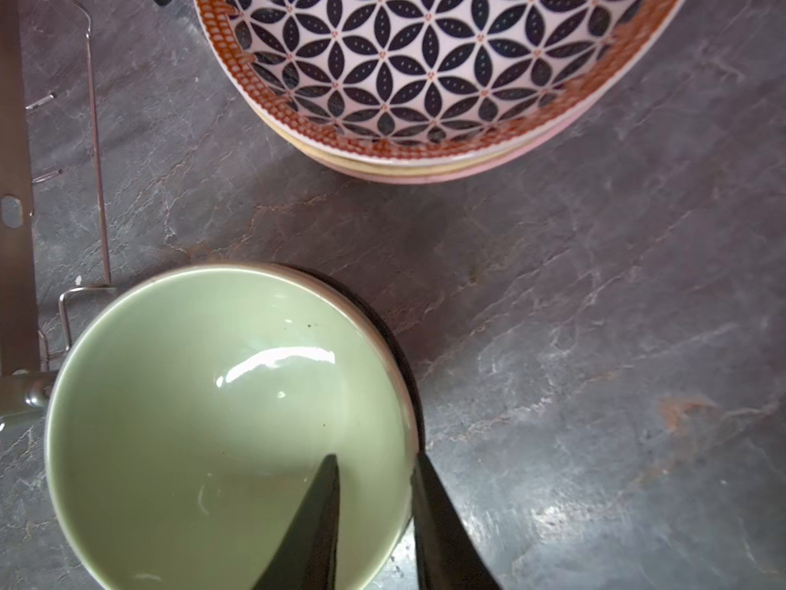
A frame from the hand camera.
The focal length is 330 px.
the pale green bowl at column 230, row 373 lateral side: left
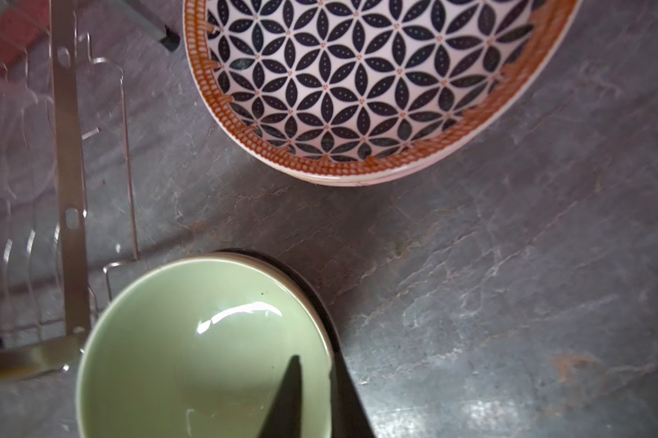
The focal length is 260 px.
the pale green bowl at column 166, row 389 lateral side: left
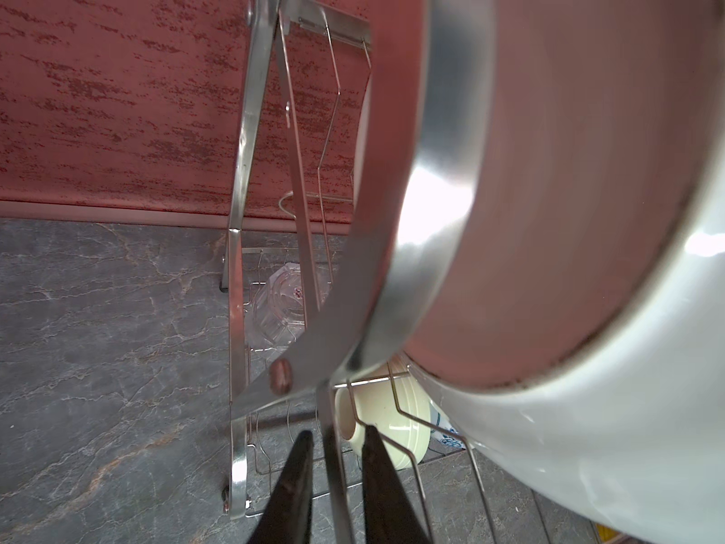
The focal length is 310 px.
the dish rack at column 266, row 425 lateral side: left
